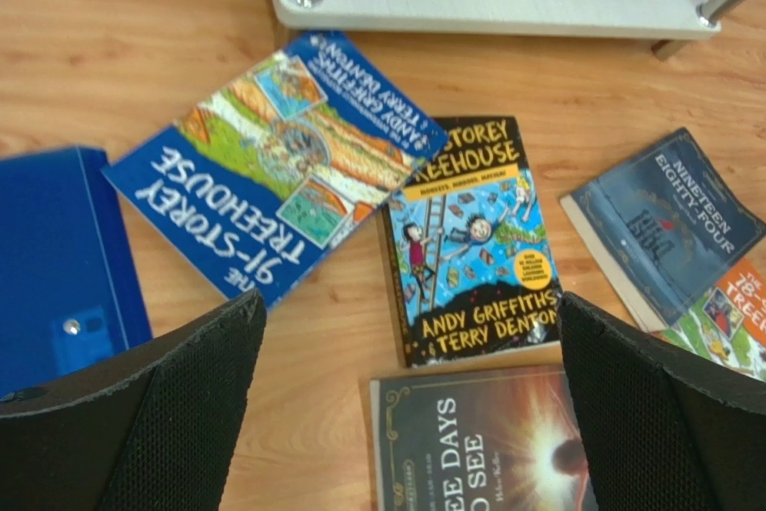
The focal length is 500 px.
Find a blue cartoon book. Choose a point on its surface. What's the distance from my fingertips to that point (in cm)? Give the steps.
Where the fingertips would meet: at (409, 302), depth ≈ 14.9 cm
Blue cartoon book: at (256, 181), depth ≈ 33.3 cm
Forward = object depth − fingertip depth = 33.3 − 14.9 = 18.4 cm
Right of the fingertips ≈ -10.3 cm
Down from the fingertips ≈ -5.7 cm
Straight-line distance = √(forward² + right² + down²) = √(18.4² + (-10.3)² + (-5.7)²) = 21.8 cm
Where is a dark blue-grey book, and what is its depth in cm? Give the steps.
Position in the image: (667, 227)
Edge pixels: (627, 160), (710, 286)
Span in the image = √((710 − 627)² + (286 − 160)²) = 151 px
True span ≈ 14.4 cm
Distance from the camera = focal length × true span / span in the image = 500 × 14.4 / 151 = 47.7 cm
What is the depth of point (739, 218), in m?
0.53
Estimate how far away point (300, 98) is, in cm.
36.0
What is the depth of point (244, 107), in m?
0.34
